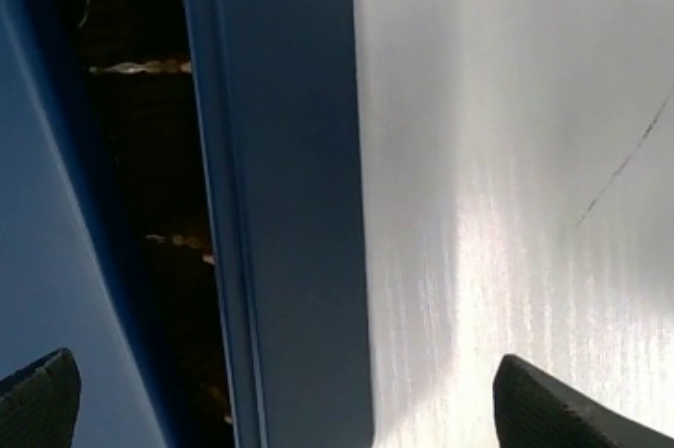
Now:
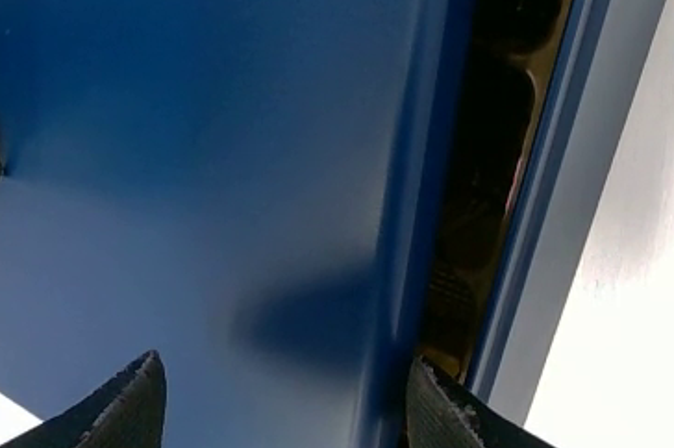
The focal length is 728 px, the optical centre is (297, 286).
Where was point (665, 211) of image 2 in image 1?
[424, 270]
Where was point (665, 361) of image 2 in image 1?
[451, 397]
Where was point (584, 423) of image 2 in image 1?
out of view
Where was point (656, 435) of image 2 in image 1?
out of view
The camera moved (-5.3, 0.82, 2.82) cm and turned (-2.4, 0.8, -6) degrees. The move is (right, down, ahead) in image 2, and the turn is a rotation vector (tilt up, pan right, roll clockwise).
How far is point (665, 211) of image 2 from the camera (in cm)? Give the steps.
Match in image 1: (424, 270)
Lens distortion: small
Without the rotation = (424, 270) rotated by (2.4, -0.8, 6) degrees = (416, 252)
Parallax in x = 416 - 665 = -249 px
Pixels from centre = 416 - 297 = 119 px
Depth = (focal length * move right - pixels from centre * move ahead) / parallax = (728 * (-5.3) - 119 * 2.82) / (-249) = (-3858.4 - 335.58) / (-249) = -4193.98 / (-249) = 16.8 cm
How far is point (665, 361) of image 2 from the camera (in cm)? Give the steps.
Match in image 1: (451, 397)
Lens distortion: small
Without the rotation = (451, 397) rotated by (2.4, -0.8, 6) degrees = (429, 381)
Parallax in x = 429 - 665 = -236 px
Pixels from centre = 429 - 297 = 132 px
Depth = (focal length * move right - pixels from centre * move ahead) / parallax = (728 * (-5.3) - 132 * 2.82) / (-236) = (-3858.4 - 372.24) / (-236) = -4230.64 / (-236) = 17.9 cm
